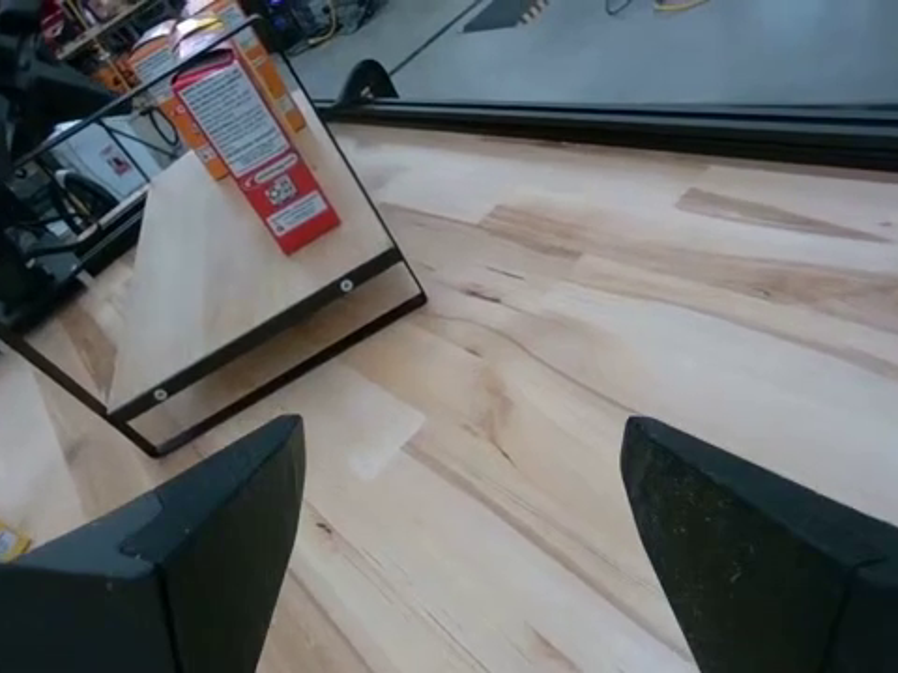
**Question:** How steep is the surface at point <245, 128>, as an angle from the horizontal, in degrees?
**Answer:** 90°

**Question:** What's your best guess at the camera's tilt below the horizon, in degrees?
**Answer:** 40°

